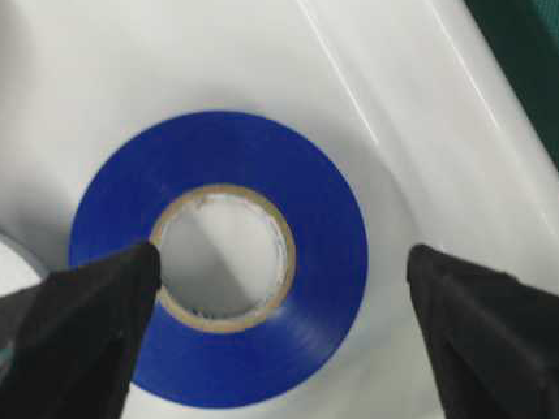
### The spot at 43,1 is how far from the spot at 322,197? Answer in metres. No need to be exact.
Around 0.09 m

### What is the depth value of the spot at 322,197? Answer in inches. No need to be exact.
Around 9 in

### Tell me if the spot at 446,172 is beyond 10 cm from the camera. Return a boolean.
True

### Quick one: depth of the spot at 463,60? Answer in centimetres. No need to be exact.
Around 21 cm

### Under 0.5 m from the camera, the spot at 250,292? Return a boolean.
True

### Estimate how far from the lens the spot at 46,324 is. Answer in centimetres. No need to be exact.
Around 10 cm

